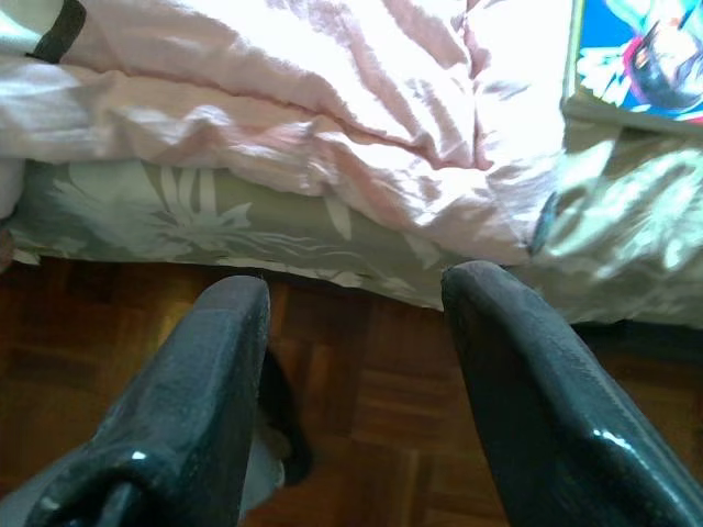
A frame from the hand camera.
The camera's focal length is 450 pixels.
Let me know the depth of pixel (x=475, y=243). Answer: 28.4 centimeters
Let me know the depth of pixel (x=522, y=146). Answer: 24.6 centimeters
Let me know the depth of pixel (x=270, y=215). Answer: 30.6 centimeters
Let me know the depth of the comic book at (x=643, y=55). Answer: 25.9 centimeters
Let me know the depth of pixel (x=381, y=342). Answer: 70.8 centimeters
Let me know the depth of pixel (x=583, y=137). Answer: 26.3 centimeters
